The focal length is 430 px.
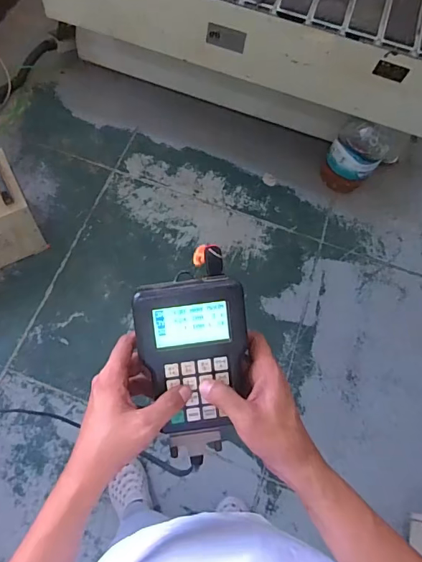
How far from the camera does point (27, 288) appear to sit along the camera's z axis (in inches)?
61.29

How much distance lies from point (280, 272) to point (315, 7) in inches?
35.73

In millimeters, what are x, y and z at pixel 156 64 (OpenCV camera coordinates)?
(-243, -954, 1774)

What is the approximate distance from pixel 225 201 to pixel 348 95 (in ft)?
2.06

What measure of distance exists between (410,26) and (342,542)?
1313 millimetres

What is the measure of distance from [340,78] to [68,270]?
3.776ft

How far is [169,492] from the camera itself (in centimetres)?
136.7

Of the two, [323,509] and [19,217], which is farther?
[19,217]

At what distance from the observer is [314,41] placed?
4.039 feet

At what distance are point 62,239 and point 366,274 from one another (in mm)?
1210

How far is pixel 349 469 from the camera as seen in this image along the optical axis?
147.2cm

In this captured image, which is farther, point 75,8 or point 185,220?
point 185,220

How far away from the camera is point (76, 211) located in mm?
1687

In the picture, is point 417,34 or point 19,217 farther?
point 19,217

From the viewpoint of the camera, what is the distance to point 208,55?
1.35 metres

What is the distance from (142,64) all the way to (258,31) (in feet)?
2.43

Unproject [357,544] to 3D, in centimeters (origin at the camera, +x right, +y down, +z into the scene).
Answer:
(12.4, 22.4, 40.5)

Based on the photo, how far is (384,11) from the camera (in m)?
1.22

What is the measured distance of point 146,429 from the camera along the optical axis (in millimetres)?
384

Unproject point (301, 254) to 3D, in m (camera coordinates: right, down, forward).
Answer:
(0.348, -0.115, 1.732)

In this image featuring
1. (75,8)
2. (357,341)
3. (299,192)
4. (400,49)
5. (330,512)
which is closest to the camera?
(330,512)

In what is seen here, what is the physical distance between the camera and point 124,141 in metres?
1.85

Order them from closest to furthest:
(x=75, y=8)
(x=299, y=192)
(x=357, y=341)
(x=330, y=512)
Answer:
(x=330, y=512) → (x=75, y=8) → (x=357, y=341) → (x=299, y=192)
